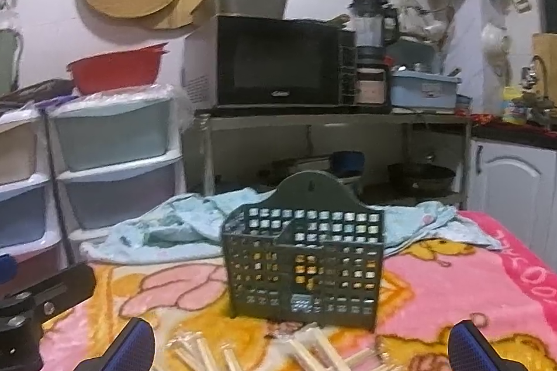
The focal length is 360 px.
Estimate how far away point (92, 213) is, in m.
0.84
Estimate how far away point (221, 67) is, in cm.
85.7
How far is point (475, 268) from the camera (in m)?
0.52
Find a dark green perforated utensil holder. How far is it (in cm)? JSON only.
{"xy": [305, 262], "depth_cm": 40.1}
